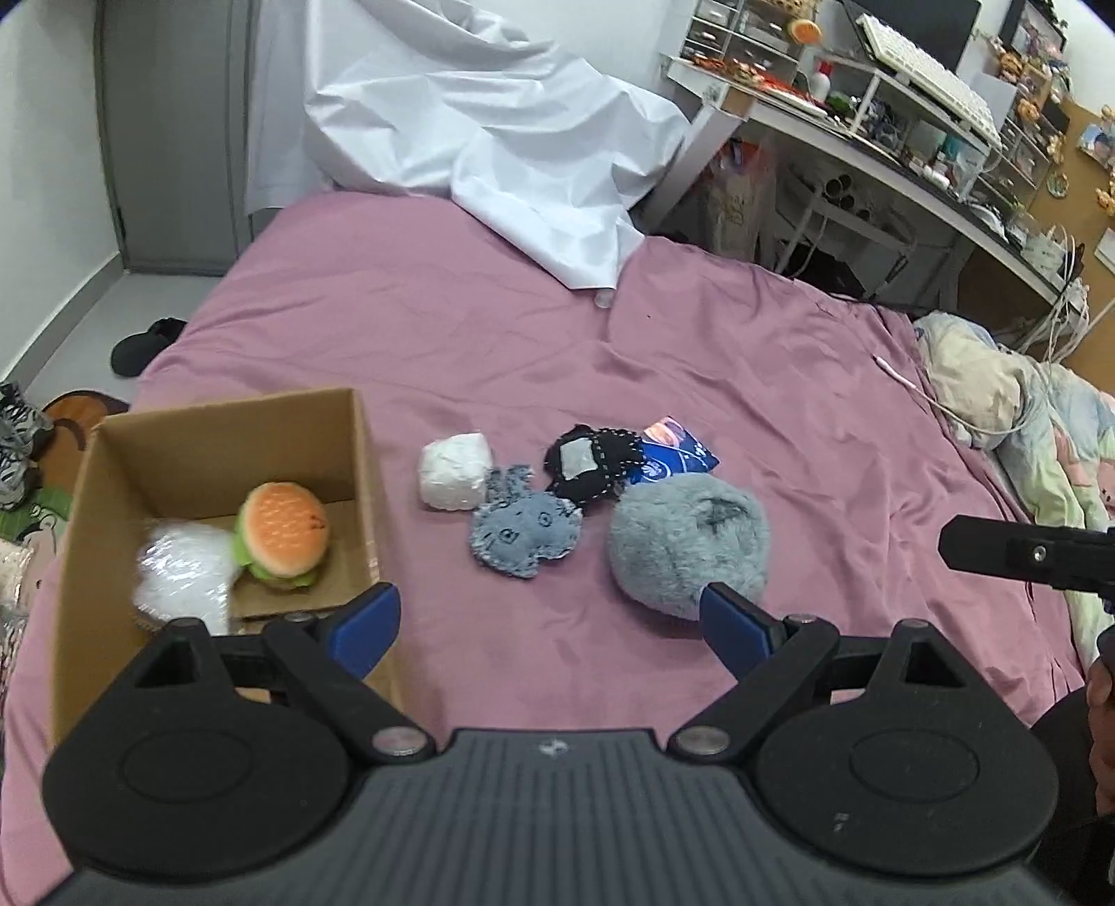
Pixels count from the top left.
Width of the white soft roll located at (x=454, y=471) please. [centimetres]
4.5
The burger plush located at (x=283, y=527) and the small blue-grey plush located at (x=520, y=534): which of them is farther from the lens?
small blue-grey plush
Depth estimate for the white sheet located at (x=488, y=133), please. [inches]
23.8
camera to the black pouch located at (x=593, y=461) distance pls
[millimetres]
321
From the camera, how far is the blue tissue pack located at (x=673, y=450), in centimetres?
34.6
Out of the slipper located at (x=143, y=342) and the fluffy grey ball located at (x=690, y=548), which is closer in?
fluffy grey ball
